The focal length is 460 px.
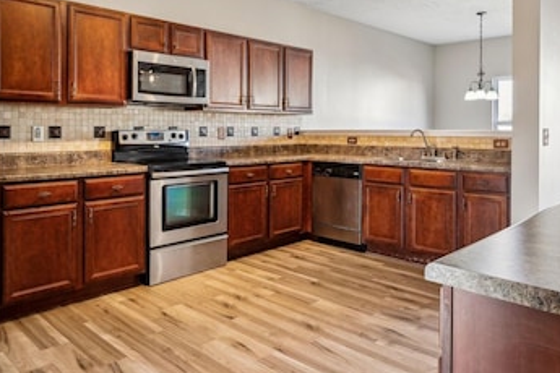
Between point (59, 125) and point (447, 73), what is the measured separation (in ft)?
21.4

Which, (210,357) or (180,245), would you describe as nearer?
(210,357)

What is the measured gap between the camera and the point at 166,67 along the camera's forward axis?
370 centimetres

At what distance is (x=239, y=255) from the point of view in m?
4.19

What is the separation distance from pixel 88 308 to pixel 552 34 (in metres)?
3.73

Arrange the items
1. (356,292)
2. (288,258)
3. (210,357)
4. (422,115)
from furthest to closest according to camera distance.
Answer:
(422,115), (288,258), (356,292), (210,357)

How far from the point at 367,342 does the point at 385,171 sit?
1.89 m

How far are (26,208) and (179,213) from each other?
110 centimetres

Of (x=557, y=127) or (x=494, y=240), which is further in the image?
(x=557, y=127)

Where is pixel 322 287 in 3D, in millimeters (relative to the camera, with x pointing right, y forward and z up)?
(301, 3461, -716)

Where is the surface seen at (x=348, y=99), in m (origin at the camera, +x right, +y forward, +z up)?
(0.93, 6.28, 1.21)

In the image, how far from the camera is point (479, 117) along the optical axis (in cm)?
754

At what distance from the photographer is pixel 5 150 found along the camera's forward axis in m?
3.18

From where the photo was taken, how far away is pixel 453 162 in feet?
12.9

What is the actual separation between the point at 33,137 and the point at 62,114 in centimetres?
27

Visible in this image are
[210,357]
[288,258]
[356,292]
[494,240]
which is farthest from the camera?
[288,258]

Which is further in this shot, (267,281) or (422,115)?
(422,115)

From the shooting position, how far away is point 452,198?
3.80 metres

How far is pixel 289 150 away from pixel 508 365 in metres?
4.66

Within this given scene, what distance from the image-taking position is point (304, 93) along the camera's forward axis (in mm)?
5156

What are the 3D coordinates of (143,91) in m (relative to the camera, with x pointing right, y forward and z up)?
(-1.08, 3.57, 0.76)

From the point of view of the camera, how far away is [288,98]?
195 inches

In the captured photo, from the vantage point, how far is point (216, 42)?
4131 mm
